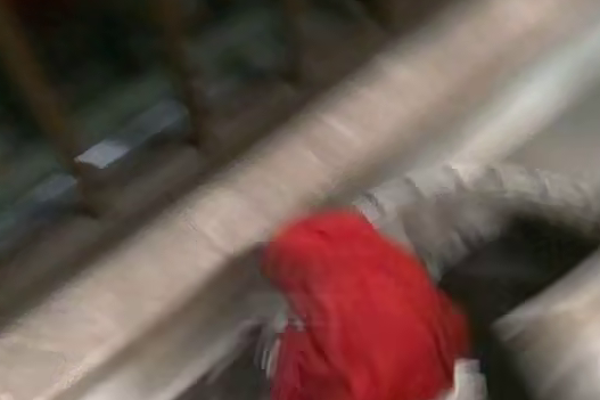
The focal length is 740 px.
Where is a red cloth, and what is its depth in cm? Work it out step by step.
Position in the image: (375, 345)
Edge pixels: (274, 371), (425, 269)
Apparent size = √((425 - 274)² + (371 - 269)²) = 182 px
True size ≈ 15.7 cm
Depth = focal length × true size / apparent size = 740 × 15.7 / 182 = 63.8 cm
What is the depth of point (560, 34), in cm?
91.3
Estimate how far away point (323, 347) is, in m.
0.609
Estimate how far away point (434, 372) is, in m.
0.605
